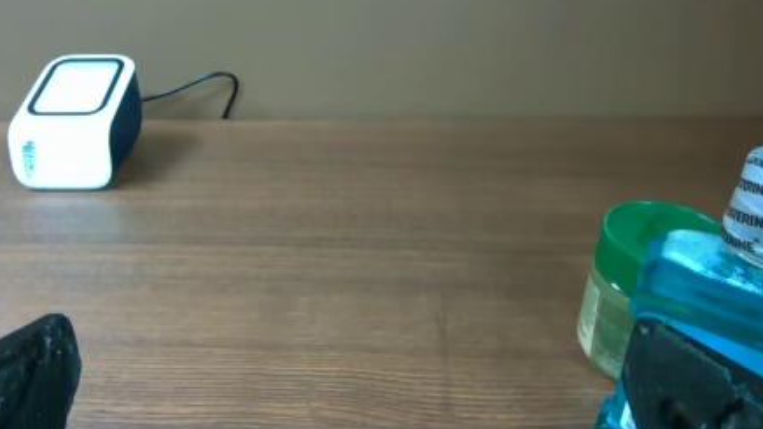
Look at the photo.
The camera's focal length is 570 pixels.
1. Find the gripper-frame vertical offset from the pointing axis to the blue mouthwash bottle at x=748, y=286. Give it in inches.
The up/down offset of the blue mouthwash bottle at x=748, y=286 from the tool axis, in the gripper's frame, is 2.1 in down.
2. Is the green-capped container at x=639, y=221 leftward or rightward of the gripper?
Looks like right.
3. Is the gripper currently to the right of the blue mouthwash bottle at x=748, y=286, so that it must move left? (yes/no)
no
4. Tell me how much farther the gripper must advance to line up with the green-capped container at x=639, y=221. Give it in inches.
Roughly 7.4 in ahead of the tips.
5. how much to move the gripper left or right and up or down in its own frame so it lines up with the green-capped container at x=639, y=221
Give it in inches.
Move 6.1 in to the right and 3.8 in down.
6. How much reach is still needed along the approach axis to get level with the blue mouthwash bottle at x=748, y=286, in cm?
Around 8.0 cm to go.
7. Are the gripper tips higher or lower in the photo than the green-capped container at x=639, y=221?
In the photo, the gripper tips appear lower than the green-capped container at x=639, y=221.
